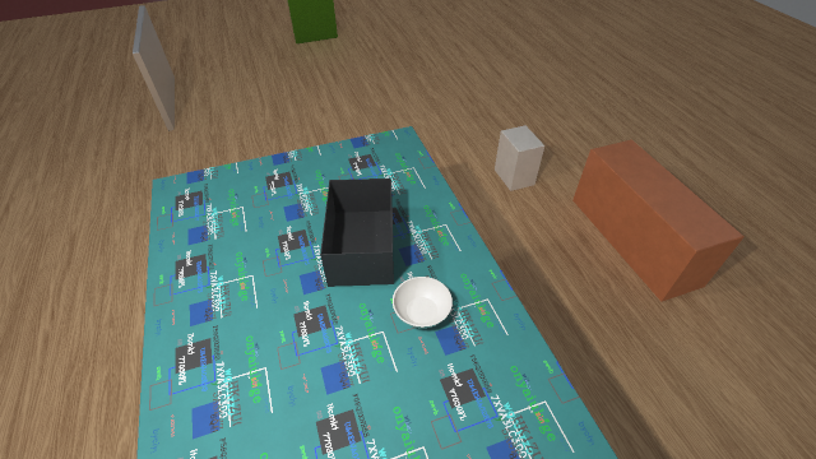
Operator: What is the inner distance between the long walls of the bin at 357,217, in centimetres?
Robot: 14.4
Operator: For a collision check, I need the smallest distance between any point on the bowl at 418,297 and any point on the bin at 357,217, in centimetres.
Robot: 3.1
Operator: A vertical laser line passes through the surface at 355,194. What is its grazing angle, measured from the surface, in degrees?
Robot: 0
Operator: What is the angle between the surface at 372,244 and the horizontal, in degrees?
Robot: 0
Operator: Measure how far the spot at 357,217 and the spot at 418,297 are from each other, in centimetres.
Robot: 29.0
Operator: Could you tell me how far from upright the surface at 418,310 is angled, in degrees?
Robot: 90
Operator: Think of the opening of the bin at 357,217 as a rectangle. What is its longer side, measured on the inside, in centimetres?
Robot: 22.9
